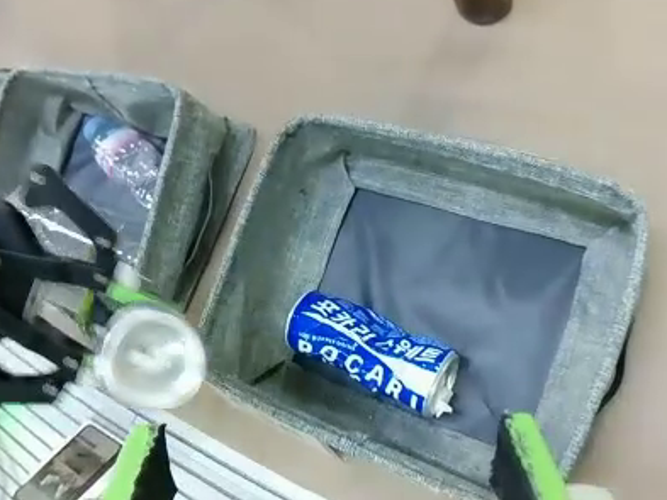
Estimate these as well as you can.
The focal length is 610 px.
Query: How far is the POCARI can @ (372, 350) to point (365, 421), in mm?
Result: 67 millimeters
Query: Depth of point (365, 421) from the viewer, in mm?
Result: 465 millimeters
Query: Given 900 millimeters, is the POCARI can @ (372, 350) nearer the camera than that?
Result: yes
